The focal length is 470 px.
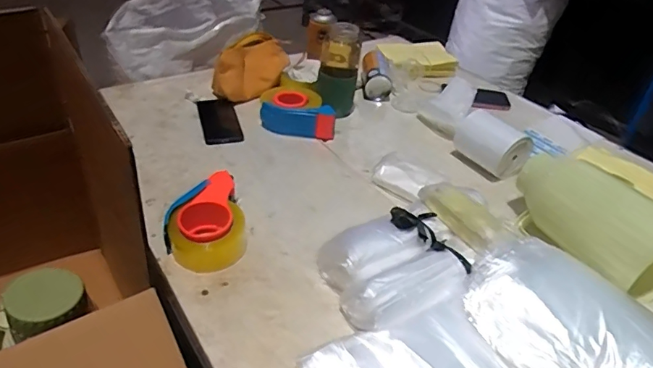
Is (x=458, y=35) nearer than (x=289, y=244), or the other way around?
(x=289, y=244)

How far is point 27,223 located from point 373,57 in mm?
888

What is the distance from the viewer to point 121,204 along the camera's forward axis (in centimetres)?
99.2

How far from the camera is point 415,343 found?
571 mm

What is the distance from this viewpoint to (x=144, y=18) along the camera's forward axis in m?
1.243

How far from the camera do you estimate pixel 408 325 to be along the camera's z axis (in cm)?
58.6

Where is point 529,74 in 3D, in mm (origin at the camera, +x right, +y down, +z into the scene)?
(946, -509, 2286)

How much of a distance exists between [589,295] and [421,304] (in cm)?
19.9

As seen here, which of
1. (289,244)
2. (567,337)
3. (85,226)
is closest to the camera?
(567,337)

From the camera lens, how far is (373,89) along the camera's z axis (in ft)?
3.713

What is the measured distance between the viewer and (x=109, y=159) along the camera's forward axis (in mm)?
917

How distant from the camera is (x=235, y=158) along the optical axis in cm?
91.6

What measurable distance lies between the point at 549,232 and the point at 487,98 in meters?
0.474

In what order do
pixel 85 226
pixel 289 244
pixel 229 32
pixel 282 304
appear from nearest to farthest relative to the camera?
pixel 282 304, pixel 289 244, pixel 85 226, pixel 229 32

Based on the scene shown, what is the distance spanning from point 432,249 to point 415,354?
0.582 feet

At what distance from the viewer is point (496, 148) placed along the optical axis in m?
0.910

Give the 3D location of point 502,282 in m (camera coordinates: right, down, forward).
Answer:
(0.222, 0.124, 0.610)

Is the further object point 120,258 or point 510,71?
point 510,71

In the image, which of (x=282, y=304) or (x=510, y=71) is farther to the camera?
(x=510, y=71)

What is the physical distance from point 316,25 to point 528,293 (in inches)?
30.40

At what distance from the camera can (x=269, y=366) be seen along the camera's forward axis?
22.28 inches

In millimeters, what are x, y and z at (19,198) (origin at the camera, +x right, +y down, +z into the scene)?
(-598, 27, 882)

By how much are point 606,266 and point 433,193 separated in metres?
0.280
